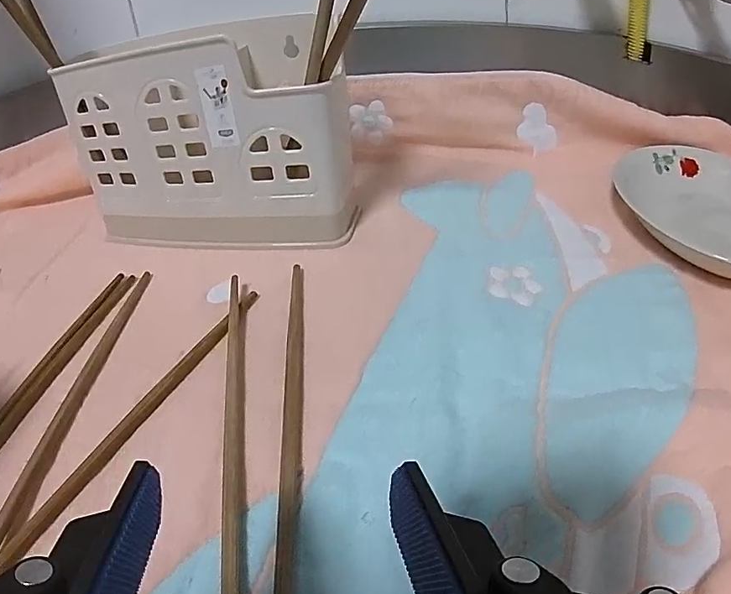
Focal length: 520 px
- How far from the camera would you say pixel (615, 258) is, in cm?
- 31.4 centimeters
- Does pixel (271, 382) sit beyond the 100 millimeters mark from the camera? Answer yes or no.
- yes
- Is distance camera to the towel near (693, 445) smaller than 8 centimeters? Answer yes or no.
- no
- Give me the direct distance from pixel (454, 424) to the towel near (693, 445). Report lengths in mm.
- 116 millimeters
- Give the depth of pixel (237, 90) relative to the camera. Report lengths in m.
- 0.270 meters
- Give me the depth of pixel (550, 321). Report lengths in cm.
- 26.9 centimeters
